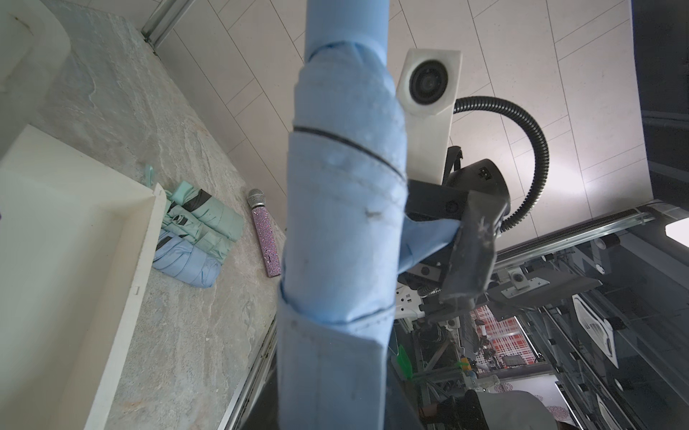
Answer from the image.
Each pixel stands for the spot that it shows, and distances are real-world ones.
1. how far the point at (532, 238) from the point at (544, 100)
A rough figure will do. Write numbers in words.
thirty-seven centimetres
2. Can you tell me which is farther away, the point at (407, 83) or the point at (276, 49)?
the point at (276, 49)
3. What's the 3D distance the point at (111, 82) to the point at (407, 83)? A rough figure will do. Write numbers in words.
fifty-nine centimetres
4. In terms of distance from the camera, does the point at (573, 62) exceed the point at (239, 386)? (yes/no)
yes
5. How distant is the point at (276, 49) from the point at (573, 62)? A rough figure will do. Write numbers in words.
seventy centimetres
6. The point at (111, 82) — depth? A rough figure will do. Write numbers in words.
forty-six centimetres
7. Compute the depth of the point at (544, 100) in camera coordinates. A rough figure will do. Write numbers in words.
fifty-eight centimetres
